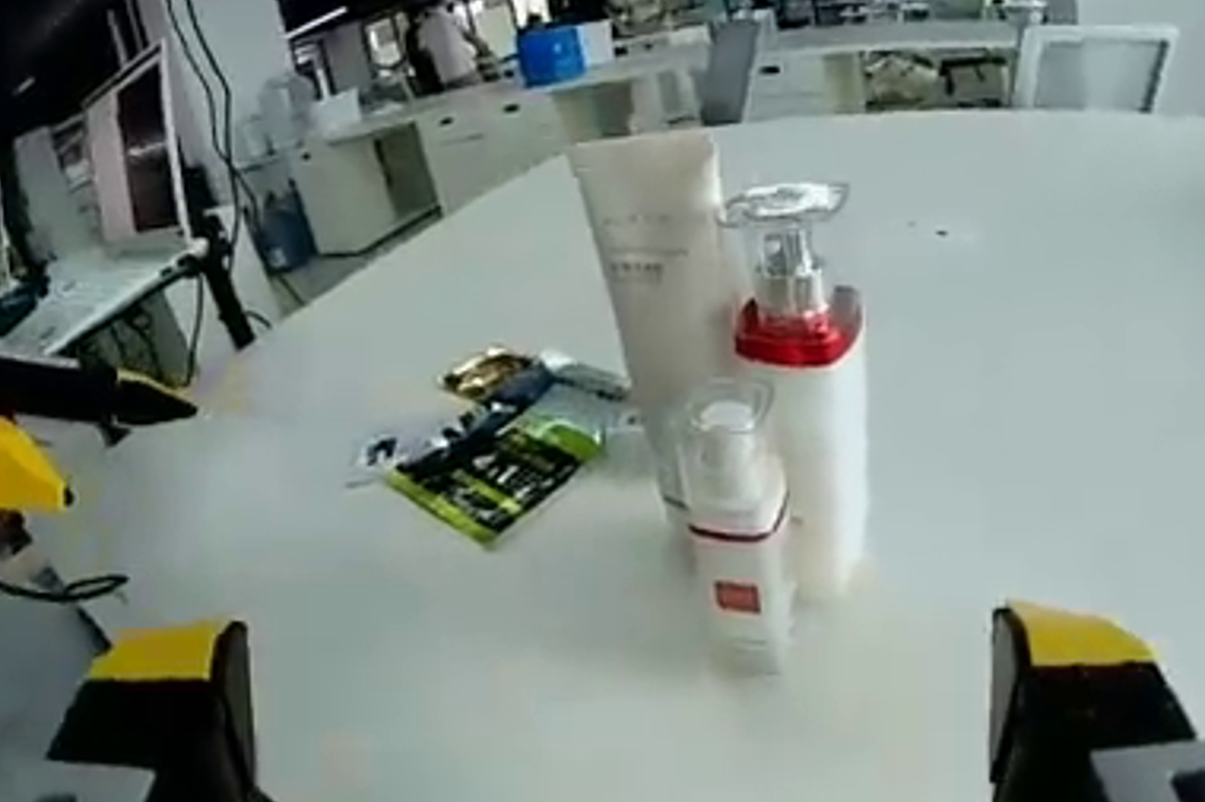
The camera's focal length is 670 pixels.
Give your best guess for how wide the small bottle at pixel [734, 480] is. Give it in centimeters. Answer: 3.0 cm
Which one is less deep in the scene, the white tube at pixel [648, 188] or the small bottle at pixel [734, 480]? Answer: That would be the small bottle.
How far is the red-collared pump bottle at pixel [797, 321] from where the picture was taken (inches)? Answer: 8.0 in.
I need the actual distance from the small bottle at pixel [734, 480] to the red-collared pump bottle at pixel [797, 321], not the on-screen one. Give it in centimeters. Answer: Just about 5.4 cm.
